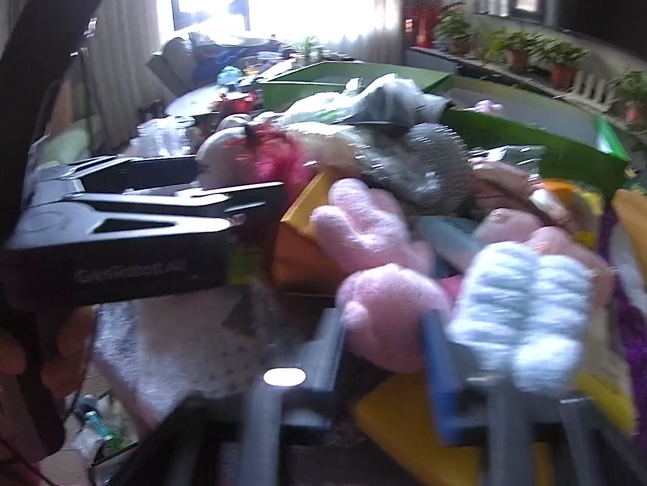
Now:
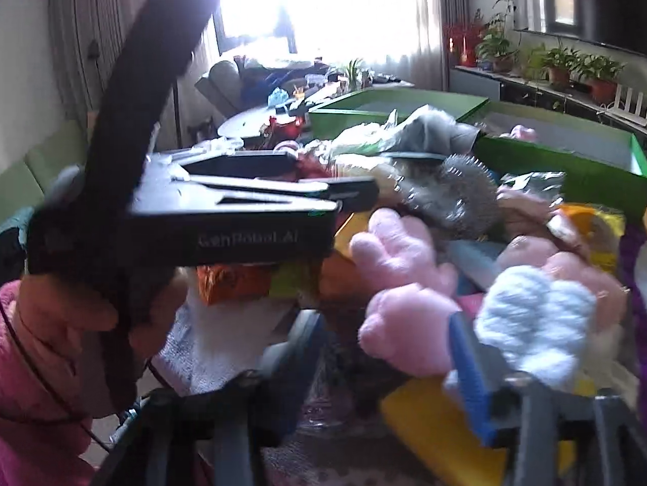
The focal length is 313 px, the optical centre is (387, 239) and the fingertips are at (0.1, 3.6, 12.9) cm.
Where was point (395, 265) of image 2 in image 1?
[367, 242]
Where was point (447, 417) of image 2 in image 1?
[425, 417]
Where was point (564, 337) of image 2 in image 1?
[562, 321]
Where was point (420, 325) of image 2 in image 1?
[404, 312]
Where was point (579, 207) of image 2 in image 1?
[556, 183]
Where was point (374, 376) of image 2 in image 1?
[345, 373]
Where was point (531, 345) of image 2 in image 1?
[525, 332]
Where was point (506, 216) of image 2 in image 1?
[479, 190]
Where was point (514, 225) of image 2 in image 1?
[487, 200]
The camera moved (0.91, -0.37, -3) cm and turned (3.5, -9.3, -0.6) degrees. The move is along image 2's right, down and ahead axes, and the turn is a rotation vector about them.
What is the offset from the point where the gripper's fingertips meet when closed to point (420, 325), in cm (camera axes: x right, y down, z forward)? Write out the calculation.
In image 1: (404, 312)
Lens distortion: small
With the camera's turn undone = (404, 312) rotated by (-3.5, 9.3, 0.6) degrees = (456, 335)
Disparity in x = 456 - 420 = 36 px
Pixels from centre = 456 - 387 = 69 px
Depth = (focal length · move right - pixels from centre · move ahead) / disparity = (313 · 0.91 - 69 · (-3)) / 36 = (284.83 - (-207)) / 36 = 491.83 / 36 = 13.7 cm
Right of the camera = (x - centre x) · depth / focal length = (420 - 387) · 13.7 / 313 = 1.4 cm
Down from the camera = (y - centre y) · depth / focal length = (325 - 239) · 13.7 / 313 = 3.8 cm
Offset = (right, down, depth) - fingertips = (1.4, 3.8, 13.7) - (0.1, 3.6, 12.9) = (1.3, 0.2, 0.8) cm
Would the fingertips close on that exact spot? maybe
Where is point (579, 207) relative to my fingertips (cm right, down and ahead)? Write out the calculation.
In image 1: (556, 183)
Lens distortion: too large to triangulate
Depth ≈ 23.7 cm
Right of the camera ≈ 17.0 cm
Down from the camera ≈ -2.8 cm
Offset = (right, down, depth) - fingertips = (17.0, -2.8, 23.7) - (0.1, 3.6, 12.9) = (16.9, -6.4, 10.8) cm
Would the fingertips close on that exact spot? no
